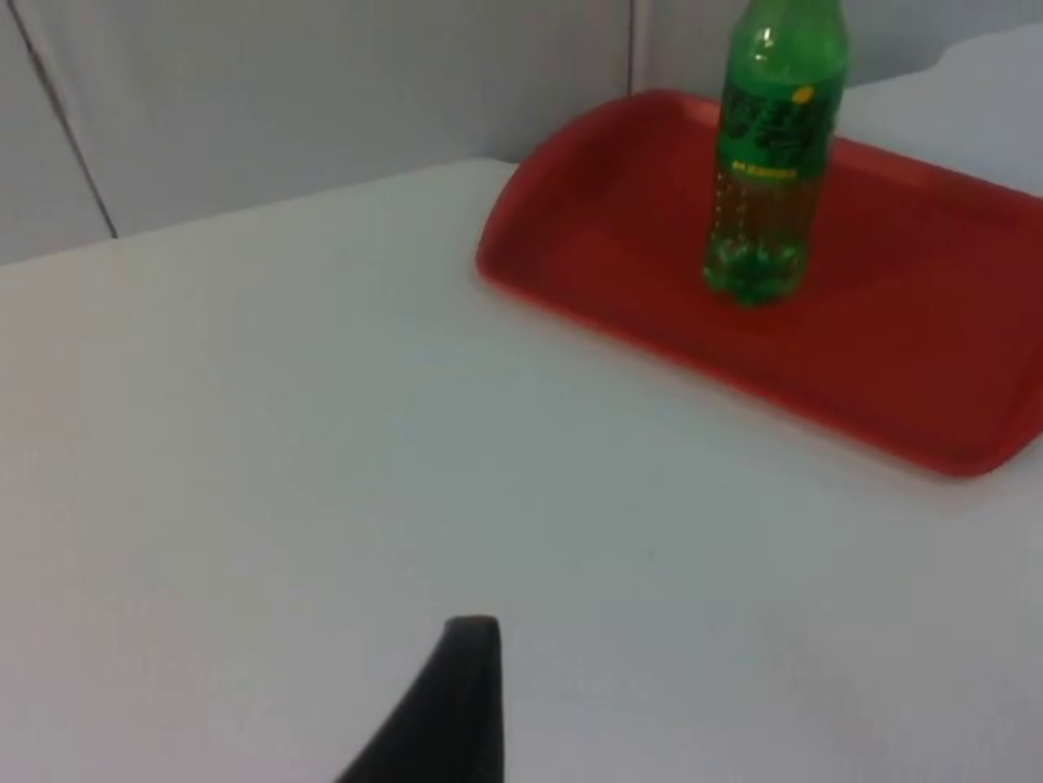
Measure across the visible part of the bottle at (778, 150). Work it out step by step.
Real size ~ 6.0 cm
Endpoints: (718, 142), (826, 157)
Apparent size = sqrt((826 - 718)**2 + (157 - 142)**2) = 109 px
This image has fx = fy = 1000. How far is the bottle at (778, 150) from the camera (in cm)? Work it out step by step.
Depth = focal length * real size / apparent size = 1000 * 6.0 / 109 = 55.0 cm
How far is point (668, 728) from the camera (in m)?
0.455
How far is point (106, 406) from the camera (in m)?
0.609
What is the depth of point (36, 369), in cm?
63.5
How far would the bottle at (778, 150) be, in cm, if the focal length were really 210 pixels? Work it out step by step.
Depth = focal length * real size / apparent size = 210 * 6.0 / 109 = 11.6 cm
